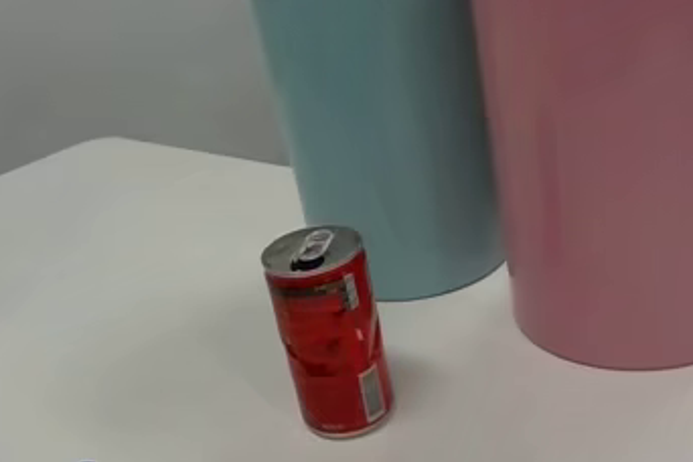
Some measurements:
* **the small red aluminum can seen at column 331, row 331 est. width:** 5.0 cm
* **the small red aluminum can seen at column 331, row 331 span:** 11.2 cm
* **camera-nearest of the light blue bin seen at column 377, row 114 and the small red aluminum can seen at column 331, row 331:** the small red aluminum can
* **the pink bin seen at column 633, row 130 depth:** 37.1 cm
